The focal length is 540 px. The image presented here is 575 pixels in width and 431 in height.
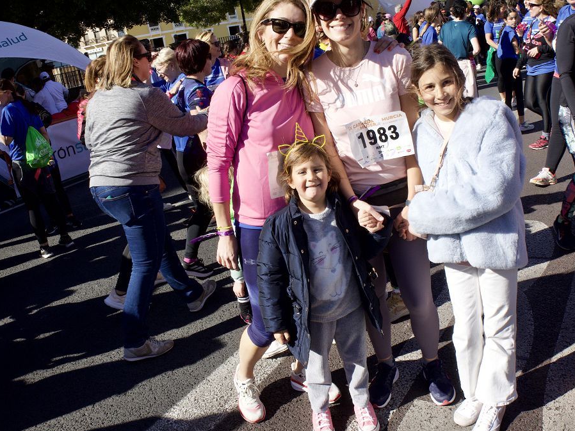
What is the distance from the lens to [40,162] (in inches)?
221

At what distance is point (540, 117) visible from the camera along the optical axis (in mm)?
8600

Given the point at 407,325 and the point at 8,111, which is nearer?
the point at 407,325

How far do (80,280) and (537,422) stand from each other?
411cm

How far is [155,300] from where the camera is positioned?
176 inches

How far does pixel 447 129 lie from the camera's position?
7.73 feet

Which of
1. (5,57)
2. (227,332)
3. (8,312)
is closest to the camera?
(227,332)

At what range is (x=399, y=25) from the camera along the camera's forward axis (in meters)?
11.3

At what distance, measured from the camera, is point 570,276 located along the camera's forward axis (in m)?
3.75

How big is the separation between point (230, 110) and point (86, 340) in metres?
2.45

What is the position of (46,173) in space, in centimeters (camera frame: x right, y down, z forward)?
(-265, -47, 587)

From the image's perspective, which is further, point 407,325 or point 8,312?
point 8,312

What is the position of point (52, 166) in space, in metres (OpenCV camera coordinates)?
(-2.80, -0.58, 6.35)

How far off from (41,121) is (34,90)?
5.86 meters

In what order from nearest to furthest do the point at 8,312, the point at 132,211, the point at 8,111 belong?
the point at 132,211 < the point at 8,312 < the point at 8,111

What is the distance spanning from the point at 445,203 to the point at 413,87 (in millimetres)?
551

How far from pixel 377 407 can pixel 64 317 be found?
280cm

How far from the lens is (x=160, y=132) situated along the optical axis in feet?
10.8

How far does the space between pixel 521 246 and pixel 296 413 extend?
57.0 inches

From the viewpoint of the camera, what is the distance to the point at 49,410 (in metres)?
3.19

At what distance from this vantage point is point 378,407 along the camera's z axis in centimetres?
279

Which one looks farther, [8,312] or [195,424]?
[8,312]

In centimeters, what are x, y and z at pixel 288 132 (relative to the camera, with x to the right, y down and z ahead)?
(0, -38, 245)
